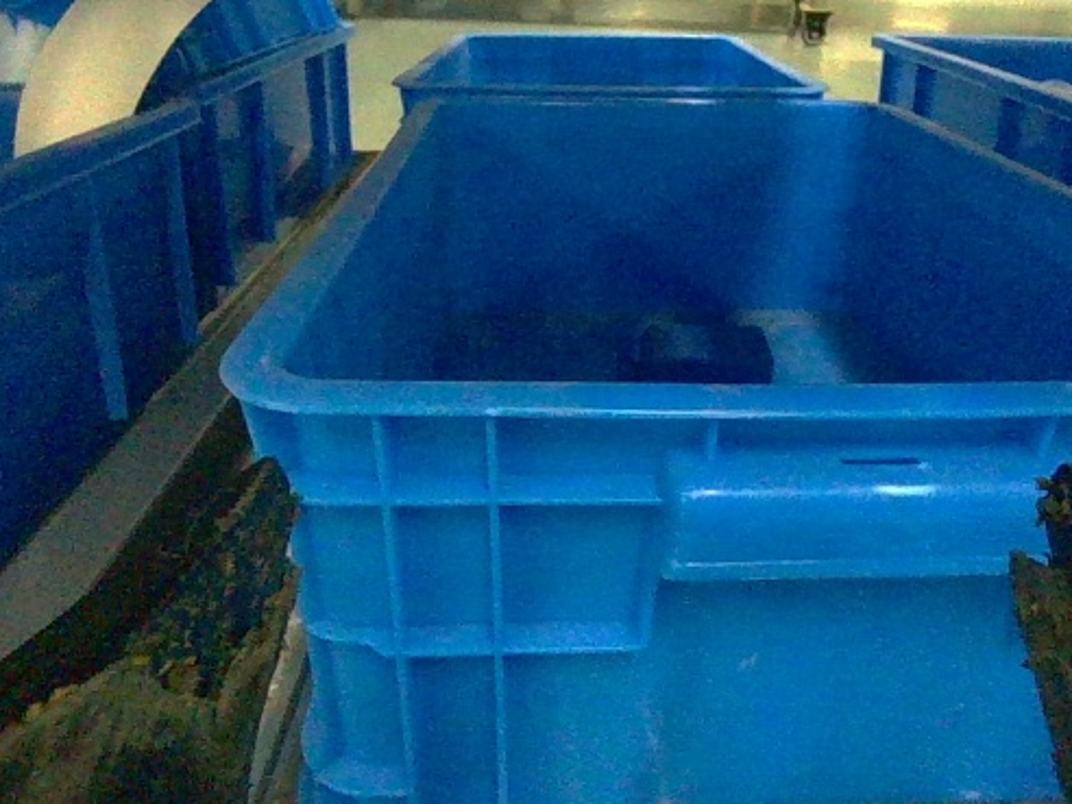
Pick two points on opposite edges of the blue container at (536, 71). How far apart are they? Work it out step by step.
Real span ~ 33.4 cm
Opposite edges: (401, 75), (778, 64)
Span in the image = sqrt((778 - 401)**2 + (75 - 64)**2) = 377 px
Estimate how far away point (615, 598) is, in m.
0.230
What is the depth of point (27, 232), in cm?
39.6
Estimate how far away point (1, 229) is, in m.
0.377
